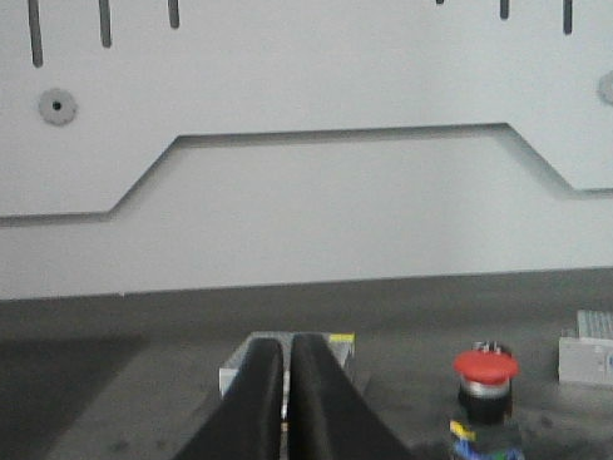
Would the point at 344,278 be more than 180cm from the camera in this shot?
no
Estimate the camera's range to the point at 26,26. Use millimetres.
872mm
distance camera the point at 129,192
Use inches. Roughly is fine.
37in
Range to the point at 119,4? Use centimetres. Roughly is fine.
88cm
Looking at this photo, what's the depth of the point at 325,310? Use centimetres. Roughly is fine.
82cm
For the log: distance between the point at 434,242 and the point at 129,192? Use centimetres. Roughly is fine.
49cm
